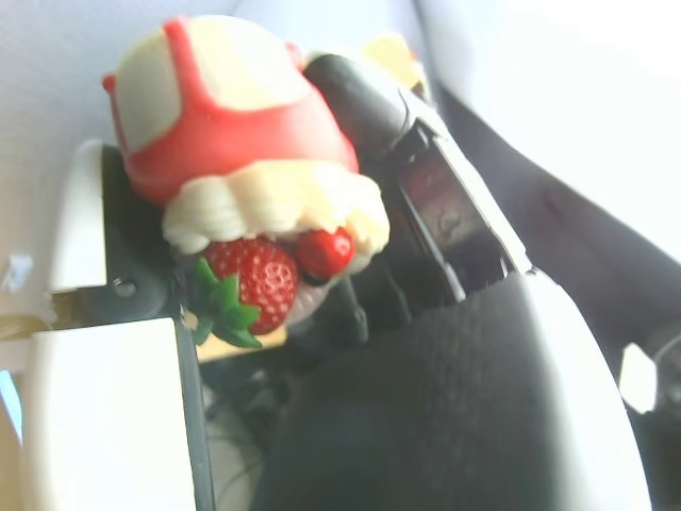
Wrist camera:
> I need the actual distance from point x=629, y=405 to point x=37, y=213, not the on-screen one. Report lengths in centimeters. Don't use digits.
fifty-nine centimetres
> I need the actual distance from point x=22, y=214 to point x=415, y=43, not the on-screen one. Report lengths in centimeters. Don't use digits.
forty-three centimetres
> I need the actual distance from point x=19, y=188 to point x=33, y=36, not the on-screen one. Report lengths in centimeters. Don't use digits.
eleven centimetres
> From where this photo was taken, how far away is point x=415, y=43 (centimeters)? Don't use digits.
forty-two centimetres
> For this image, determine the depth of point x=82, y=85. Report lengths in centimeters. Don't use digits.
twenty-four centimetres
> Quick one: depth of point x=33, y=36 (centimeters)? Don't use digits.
twenty centimetres
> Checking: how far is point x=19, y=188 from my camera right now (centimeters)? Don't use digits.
twenty-six centimetres
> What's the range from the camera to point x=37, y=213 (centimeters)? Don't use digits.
twenty-eight centimetres
